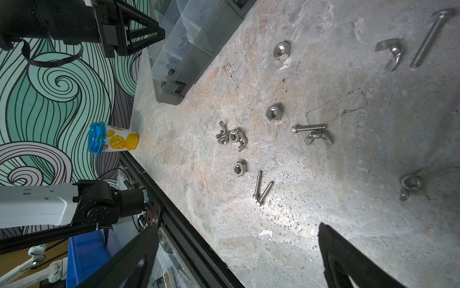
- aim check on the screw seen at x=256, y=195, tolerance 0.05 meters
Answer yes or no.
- No.
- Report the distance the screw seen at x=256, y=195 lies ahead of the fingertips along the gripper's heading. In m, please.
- 0.105 meters.
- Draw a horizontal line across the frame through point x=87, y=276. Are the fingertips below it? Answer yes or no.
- No.
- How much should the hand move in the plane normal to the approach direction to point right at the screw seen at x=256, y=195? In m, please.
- Right by 0.030 meters, then down by 0.070 meters.
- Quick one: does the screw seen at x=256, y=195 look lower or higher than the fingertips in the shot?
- Higher.
